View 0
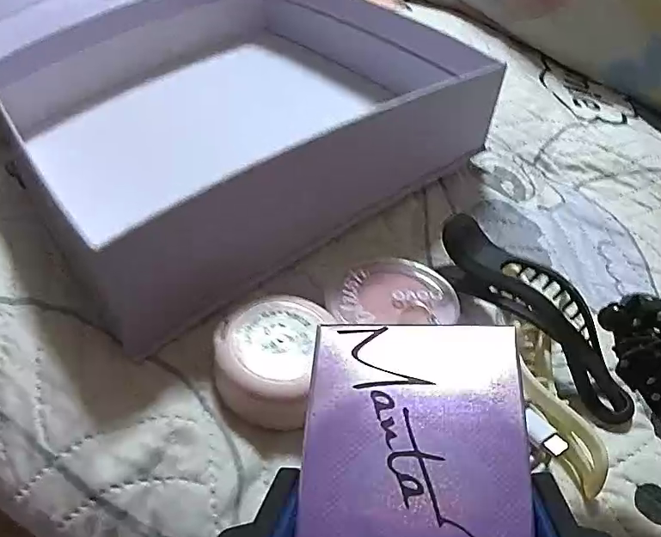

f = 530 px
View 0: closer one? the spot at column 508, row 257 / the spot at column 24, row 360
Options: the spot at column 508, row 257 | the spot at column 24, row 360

the spot at column 24, row 360

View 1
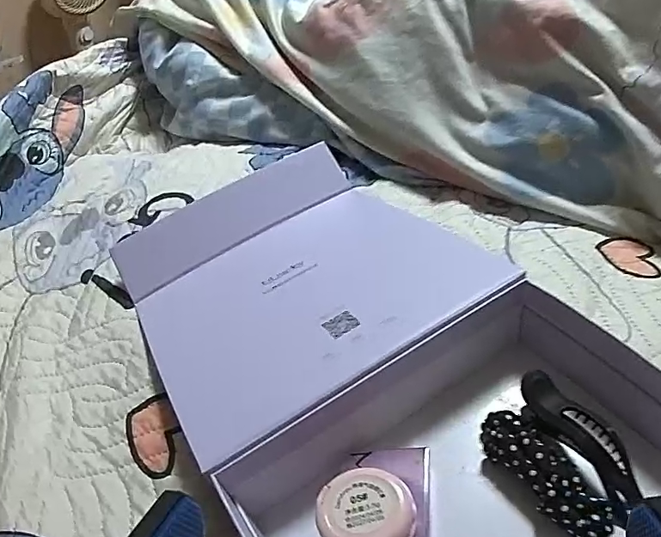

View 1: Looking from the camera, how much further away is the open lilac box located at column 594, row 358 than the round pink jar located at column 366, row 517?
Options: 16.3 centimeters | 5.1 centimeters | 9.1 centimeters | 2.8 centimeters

5.1 centimeters

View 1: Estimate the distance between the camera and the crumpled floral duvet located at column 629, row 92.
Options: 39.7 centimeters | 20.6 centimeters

39.7 centimeters

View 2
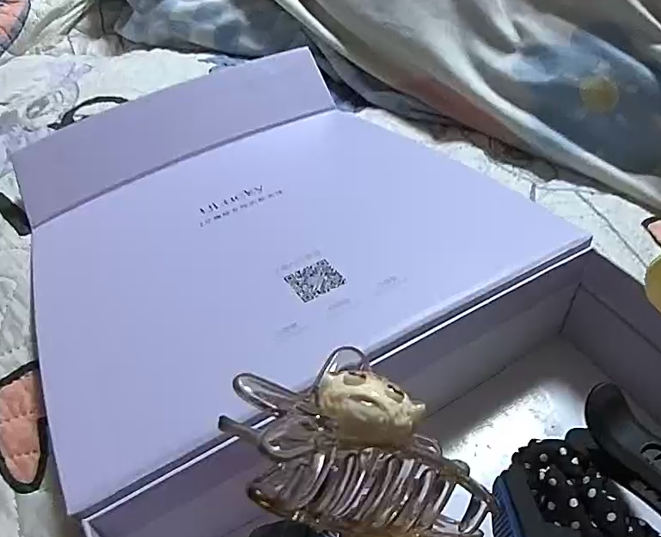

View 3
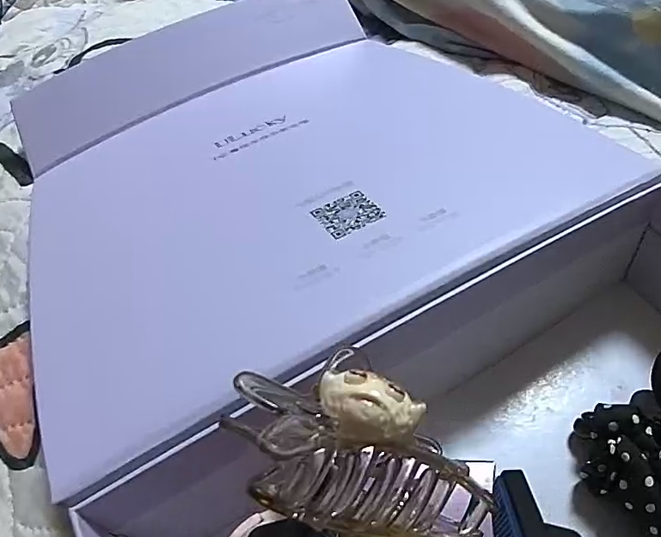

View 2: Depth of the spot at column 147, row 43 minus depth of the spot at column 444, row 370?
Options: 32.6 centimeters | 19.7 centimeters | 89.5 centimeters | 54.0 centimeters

32.6 centimeters

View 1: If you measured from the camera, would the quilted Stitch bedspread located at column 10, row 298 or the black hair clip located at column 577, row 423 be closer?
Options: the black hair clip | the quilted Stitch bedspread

the black hair clip

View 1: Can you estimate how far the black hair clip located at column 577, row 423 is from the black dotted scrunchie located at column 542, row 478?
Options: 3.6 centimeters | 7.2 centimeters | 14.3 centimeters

3.6 centimeters

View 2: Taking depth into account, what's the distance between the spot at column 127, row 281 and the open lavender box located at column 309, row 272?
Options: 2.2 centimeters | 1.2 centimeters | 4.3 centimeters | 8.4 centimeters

8.4 centimeters

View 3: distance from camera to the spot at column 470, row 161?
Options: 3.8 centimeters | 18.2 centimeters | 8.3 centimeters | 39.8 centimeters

18.2 centimeters

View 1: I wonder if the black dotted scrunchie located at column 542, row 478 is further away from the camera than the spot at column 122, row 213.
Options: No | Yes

No

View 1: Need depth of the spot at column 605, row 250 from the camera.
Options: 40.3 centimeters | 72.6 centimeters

40.3 centimeters

